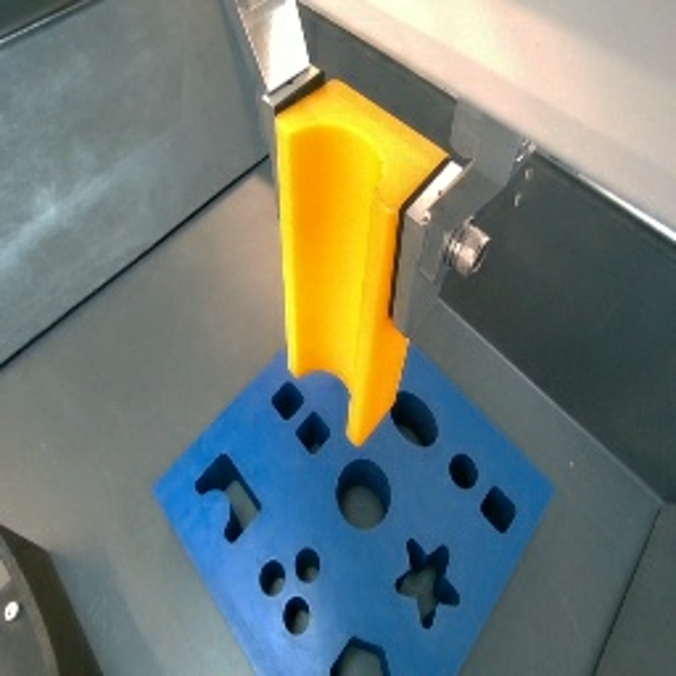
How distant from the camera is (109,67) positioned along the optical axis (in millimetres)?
477

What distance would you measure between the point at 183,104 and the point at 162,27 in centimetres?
6.9

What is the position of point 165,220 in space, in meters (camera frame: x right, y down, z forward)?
(-0.208, -0.111, 0.515)

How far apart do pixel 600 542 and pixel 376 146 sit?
36.9 centimetres

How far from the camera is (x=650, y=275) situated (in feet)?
1.004

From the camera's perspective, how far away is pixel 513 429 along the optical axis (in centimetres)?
40.3

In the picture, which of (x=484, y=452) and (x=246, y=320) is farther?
(x=246, y=320)

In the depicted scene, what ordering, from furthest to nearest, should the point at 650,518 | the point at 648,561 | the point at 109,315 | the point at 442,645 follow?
the point at 109,315 > the point at 650,518 > the point at 648,561 > the point at 442,645

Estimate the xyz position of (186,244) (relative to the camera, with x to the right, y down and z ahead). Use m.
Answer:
(-0.180, -0.088, 0.514)

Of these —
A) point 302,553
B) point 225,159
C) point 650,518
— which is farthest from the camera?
point 225,159

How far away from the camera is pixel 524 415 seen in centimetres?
40.9

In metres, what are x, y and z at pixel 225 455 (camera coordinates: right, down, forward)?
(-0.088, 0.074, 0.345)

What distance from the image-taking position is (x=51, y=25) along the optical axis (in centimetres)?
44.4

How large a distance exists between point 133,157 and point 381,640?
0.472 m

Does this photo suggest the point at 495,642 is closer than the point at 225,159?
Yes

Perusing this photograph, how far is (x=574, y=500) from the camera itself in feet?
1.223

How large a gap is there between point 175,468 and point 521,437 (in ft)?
1.049

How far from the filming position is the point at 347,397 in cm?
36.6

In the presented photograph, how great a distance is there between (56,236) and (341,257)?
44.0 centimetres

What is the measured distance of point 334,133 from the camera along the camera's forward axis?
0.420 feet

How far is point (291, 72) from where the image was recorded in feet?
0.430

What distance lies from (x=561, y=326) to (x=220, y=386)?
334 millimetres

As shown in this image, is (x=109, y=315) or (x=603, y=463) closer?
(x=603, y=463)
